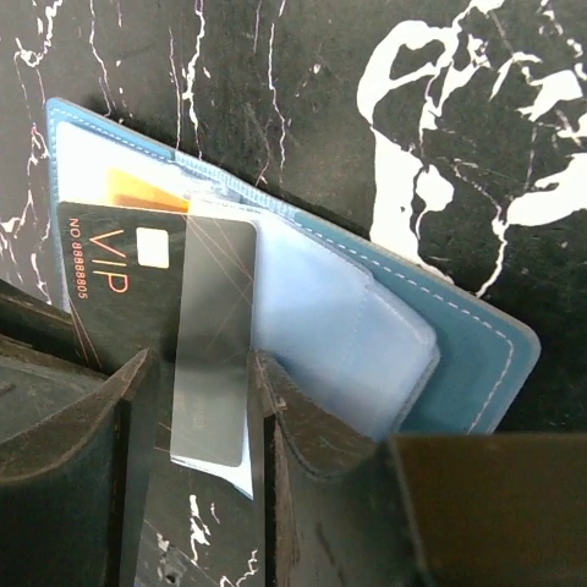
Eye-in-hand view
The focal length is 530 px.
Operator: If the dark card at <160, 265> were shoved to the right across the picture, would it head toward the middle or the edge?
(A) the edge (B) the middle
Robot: (B)
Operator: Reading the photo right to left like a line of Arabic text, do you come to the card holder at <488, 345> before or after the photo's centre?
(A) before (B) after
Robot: (A)
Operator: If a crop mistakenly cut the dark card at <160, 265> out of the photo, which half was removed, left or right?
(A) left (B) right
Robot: (A)
